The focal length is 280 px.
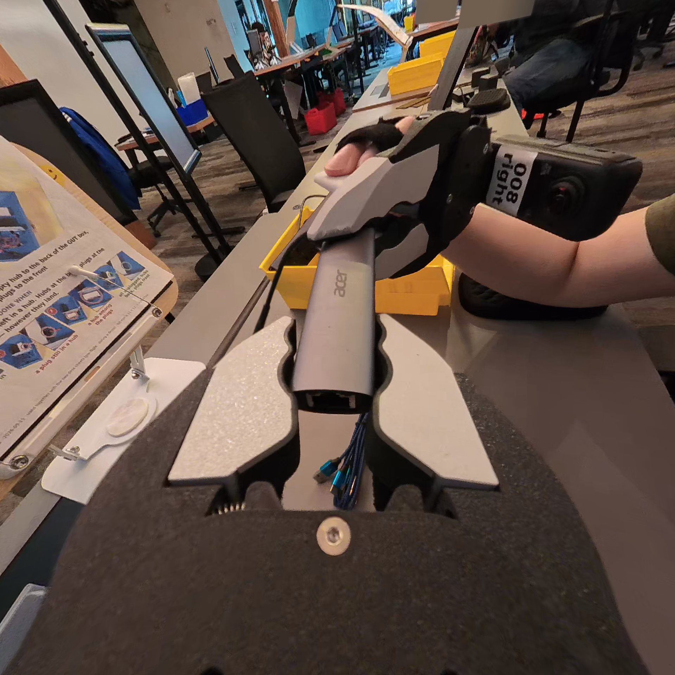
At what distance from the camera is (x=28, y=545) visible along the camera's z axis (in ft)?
1.125

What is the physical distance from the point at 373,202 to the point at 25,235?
37.4 centimetres

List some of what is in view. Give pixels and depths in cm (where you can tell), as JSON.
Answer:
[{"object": "hub", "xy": [338, 321], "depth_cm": 10.5}, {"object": "yellow plastic bin", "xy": [405, 292], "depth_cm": 41.4}, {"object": "tilted printed sheet", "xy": [55, 284], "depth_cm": 30.5}, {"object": "thin black cable", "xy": [264, 312]}]

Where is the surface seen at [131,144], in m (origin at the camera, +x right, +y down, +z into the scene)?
(-1.532, -1.432, 2.103)

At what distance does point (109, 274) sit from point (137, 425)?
0.220 metres

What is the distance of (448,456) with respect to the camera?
0.220 feet

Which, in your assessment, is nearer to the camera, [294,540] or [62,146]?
[294,540]

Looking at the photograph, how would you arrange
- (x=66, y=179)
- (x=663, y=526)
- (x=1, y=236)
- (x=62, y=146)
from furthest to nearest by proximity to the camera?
(x=62, y=146)
(x=66, y=179)
(x=1, y=236)
(x=663, y=526)

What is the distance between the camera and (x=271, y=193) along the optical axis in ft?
4.252

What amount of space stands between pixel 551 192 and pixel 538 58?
6.761ft

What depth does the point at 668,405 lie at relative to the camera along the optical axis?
0.954ft

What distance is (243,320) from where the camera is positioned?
54.4 cm

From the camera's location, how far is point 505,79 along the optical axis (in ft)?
5.088

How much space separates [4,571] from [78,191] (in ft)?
1.485

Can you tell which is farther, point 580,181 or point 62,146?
point 62,146

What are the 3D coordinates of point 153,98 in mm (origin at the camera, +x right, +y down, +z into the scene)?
(-500, -647, 769)

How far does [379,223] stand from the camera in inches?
7.79

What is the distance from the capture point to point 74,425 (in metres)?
1.436
